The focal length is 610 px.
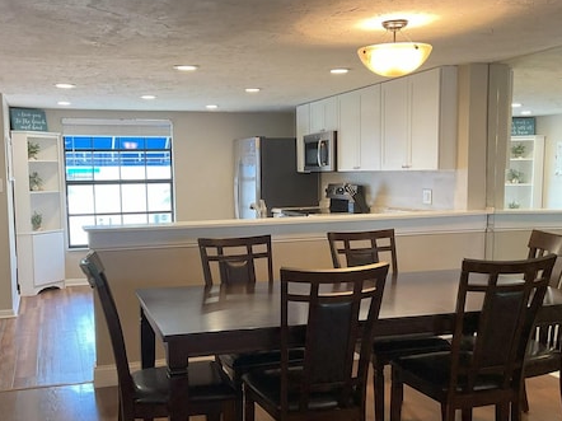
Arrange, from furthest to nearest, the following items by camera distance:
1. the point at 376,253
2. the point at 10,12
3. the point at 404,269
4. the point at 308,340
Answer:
the point at 404,269
the point at 376,253
the point at 10,12
the point at 308,340

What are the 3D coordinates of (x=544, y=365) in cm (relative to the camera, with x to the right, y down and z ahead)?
(119, 70, 280)

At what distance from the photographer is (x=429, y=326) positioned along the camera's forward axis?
8.33 feet

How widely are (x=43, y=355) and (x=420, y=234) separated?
9.40 feet

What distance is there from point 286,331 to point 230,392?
403mm

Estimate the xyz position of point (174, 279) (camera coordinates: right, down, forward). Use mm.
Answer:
(-669, 433, 3818)

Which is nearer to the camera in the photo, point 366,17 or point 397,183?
point 366,17

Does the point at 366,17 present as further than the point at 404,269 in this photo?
No

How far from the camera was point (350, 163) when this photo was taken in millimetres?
5797

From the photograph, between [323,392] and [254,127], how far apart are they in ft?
18.9

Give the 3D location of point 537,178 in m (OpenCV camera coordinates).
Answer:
(1.80, -0.22, 4.44)

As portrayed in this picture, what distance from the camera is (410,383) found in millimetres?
2715

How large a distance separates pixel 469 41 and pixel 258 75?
66.1 inches

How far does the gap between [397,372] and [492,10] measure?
1.72m

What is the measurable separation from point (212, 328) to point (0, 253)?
403 cm

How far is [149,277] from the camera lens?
3.78 metres

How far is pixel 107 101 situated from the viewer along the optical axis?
6.26 m

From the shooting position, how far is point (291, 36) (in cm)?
338

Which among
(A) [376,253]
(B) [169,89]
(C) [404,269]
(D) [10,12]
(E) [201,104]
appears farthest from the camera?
(E) [201,104]

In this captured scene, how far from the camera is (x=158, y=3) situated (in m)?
2.66

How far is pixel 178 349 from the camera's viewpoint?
2.21 meters

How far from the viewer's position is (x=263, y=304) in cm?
270
